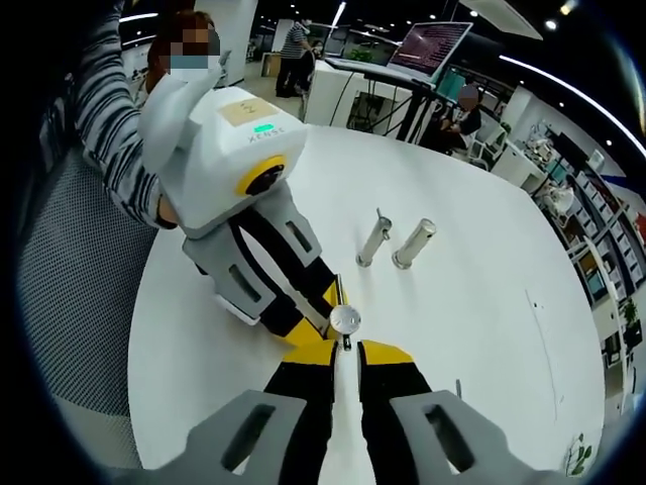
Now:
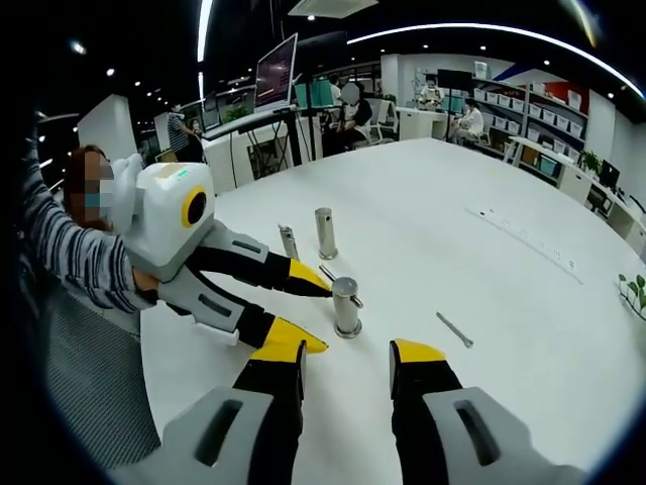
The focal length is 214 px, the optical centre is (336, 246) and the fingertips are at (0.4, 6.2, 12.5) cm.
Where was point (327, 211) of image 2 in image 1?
[432, 228]
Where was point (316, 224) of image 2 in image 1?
[413, 231]
